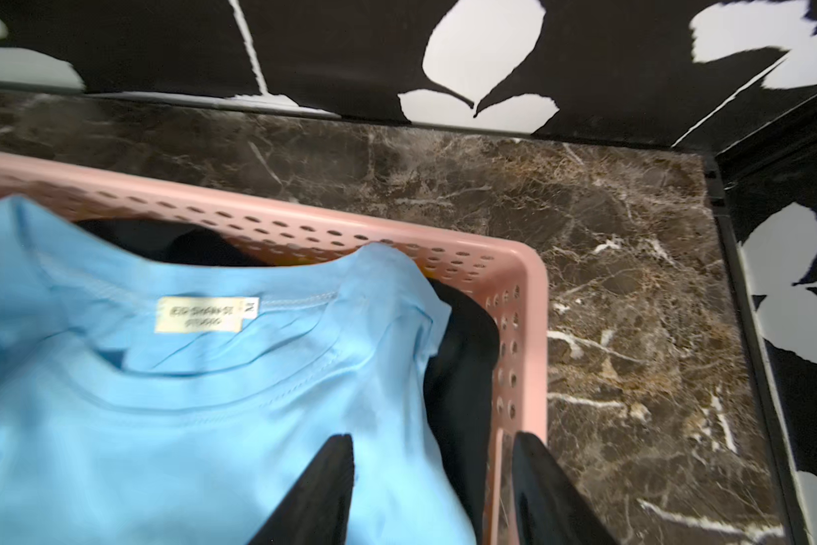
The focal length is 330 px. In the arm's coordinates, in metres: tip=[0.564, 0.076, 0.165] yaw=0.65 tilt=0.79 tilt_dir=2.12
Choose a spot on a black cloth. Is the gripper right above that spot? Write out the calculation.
Black cloth: pixel (457, 380)
Going straight down, the gripper lands at: (416, 419)
Error right in the image ≈ 0.021 m
Error up in the image ≈ 0.015 m
Image right, in the arm's axes = (cos(yaw), sin(yaw)) = (cos(0.65), sin(0.65)) = (0.796, 0.605)
Image up, in the arm's axes = (-sin(yaw), cos(yaw)) = (-0.605, 0.796)
Move = error right × image right + error up × image up = 0.021 × (0.796, 0.605) + 0.015 × (-0.605, 0.796) = (0.008, 0.025) m
Target = tip + move = (0.564, 0.076) + (0.008, 0.025) = (0.572, 0.101) m
Distance to move = √(0.008² + 0.025²) = 0.026 m
Lined up (within 0.02 m)? 0.026 ≥ 0.02, so no
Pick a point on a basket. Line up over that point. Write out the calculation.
Basket: pixel (286, 233)
Going straight down, the gripper lands at: (416, 419)
Error right in the image ≈ -0.072 m
Error up in the image ≈ 0.084 m
Image right, in the arm's axes = (cos(yaw), sin(yaw)) = (cos(0.65), sin(0.65)) = (0.796, 0.605)
Image up, in the arm's axes = (-sin(yaw), cos(yaw)) = (-0.605, 0.796)
Move = error right × image right + error up × image up = -0.072 × (0.796, 0.605) + 0.084 × (-0.605, 0.796) = (-0.108, 0.023) m
Target = tip + move = (0.564, 0.076) + (-0.108, 0.023) = (0.456, 0.099) m
Distance to move = √((-0.108)² + 0.023²) = 0.110 m
Lined up already (within 0.02 m)? 0.110 ≥ 0.02, so no
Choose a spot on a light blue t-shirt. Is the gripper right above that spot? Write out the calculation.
Light blue t-shirt: pixel (147, 438)
Going straight down, the gripper lands at: (416, 419)
Error right in the image ≈ -0.126 m
Error up in the image ≈ -0.011 m
Image right, in the arm's axes = (cos(yaw), sin(yaw)) = (cos(0.65), sin(0.65)) = (0.796, 0.605)
Image up, in the arm's axes = (-sin(yaw), cos(yaw)) = (-0.605, 0.796)
Move = error right × image right + error up × image up = -0.126 × (0.796, 0.605) + (-0.011) × (-0.605, 0.796) = (-0.094, -0.085) m
Target = tip + move = (0.564, 0.076) + (-0.094, -0.085) = (0.470, -0.009) m
Distance to move = √((-0.094)² + (-0.085)²) = 0.127 m
Lined up (within 0.02 m)? 0.127 ≥ 0.02, so no
